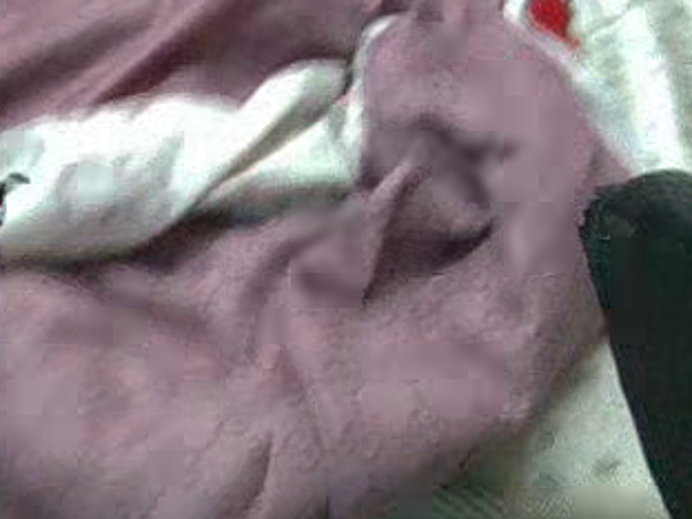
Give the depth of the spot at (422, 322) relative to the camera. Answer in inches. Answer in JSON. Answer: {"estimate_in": 9.9}
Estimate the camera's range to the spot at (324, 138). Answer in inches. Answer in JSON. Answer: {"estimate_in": 13.0}
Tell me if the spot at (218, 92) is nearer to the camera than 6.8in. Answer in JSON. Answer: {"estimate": false}
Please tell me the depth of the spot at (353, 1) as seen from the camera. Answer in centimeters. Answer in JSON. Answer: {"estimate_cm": 35.6}
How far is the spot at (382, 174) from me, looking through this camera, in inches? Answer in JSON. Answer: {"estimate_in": 10.8}
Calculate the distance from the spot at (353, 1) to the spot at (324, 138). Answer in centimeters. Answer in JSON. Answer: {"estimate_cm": 6.5}
